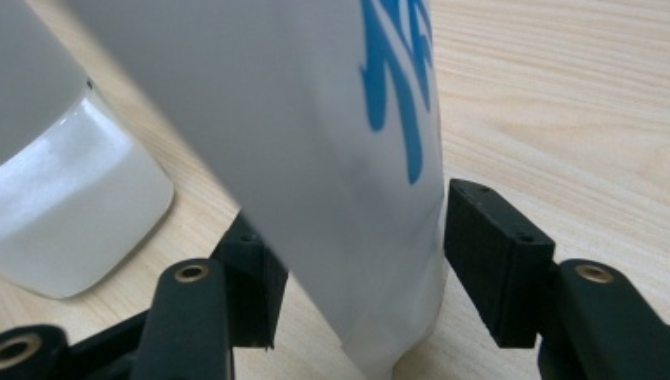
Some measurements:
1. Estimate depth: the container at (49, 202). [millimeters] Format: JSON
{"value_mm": 132}
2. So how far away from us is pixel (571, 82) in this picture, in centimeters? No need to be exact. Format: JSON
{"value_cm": 19}
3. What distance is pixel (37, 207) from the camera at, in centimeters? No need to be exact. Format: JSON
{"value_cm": 13}
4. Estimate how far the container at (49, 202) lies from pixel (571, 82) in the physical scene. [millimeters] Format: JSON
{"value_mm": 234}
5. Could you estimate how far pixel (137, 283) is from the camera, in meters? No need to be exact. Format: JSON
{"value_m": 0.16}
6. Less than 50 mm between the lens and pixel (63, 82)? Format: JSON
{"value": false}
